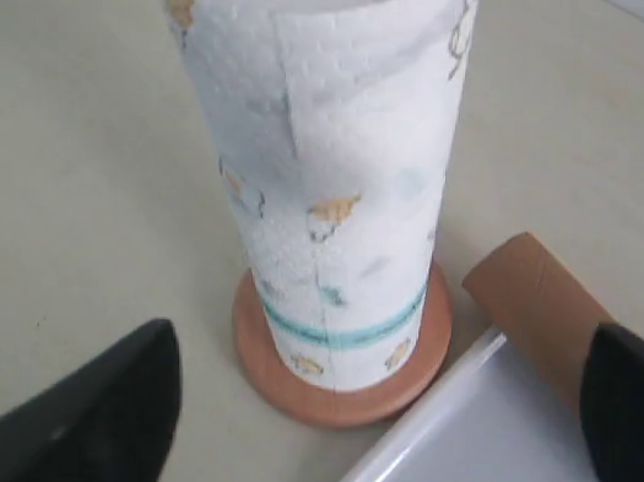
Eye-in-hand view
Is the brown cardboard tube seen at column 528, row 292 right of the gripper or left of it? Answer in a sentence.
To reach the brown cardboard tube seen at column 528, row 292, the hand has to go right.

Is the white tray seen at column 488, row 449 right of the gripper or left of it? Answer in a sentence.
To reach the white tray seen at column 488, row 449, the hand has to go right.

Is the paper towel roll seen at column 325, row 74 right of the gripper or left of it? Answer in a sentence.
To reach the paper towel roll seen at column 325, row 74, the hand has to go left.

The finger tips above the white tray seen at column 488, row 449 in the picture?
Yes.

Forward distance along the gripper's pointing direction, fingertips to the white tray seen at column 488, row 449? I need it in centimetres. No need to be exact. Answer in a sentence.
The white tray seen at column 488, row 449 lies ahead of the gripper tips, along the gripper axis, by 16 centimetres.

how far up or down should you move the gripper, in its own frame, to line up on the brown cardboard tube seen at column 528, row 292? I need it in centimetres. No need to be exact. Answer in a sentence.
The up/down move of the end effector in its own frame that lines it up with the brown cardboard tube seen at column 528, row 292 is 8 centimetres down.

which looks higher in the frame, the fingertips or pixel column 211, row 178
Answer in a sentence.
Pixel column 211, row 178 is higher in the frame.

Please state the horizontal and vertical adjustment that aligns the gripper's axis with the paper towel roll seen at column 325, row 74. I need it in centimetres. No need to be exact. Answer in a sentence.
Aligning the claw with the paper towel roll seen at column 325, row 74 in the gripper frame takes 1 centimetre left and 5 centimetres up.

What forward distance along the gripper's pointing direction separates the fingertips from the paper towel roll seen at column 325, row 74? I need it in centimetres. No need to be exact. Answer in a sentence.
Counting only the direction the gripper points, the paper towel roll seen at column 325, row 74 is ahead of the jaw tips by 3 centimetres.

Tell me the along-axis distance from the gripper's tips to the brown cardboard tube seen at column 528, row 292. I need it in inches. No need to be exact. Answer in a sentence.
Along where the gripper points, the separation between its tips and the brown cardboard tube seen at column 528, row 292 is 7 inches.

